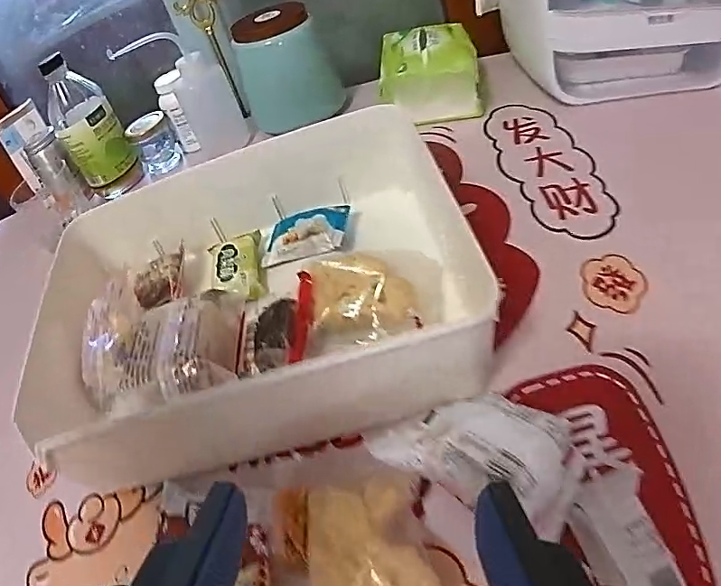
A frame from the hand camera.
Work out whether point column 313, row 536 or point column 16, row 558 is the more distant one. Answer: Comparing point column 16, row 558 and point column 313, row 536, the more distant object is point column 16, row 558.
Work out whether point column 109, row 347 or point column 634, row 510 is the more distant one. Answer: Comparing point column 634, row 510 and point column 109, row 347, the more distant object is point column 109, row 347.
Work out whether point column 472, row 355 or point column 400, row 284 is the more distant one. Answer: Comparing point column 400, row 284 and point column 472, row 355, the more distant object is point column 400, row 284.
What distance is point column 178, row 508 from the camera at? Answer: Along the camera's viewing axis, point column 178, row 508 is 31.8 cm out.
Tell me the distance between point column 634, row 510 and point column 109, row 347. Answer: In the real scene, point column 634, row 510 and point column 109, row 347 are separated by 35.2 cm, point to point.
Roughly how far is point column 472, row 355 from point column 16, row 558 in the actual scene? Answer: Straight-line distance, point column 472, row 355 to point column 16, row 558: 37.2 cm.
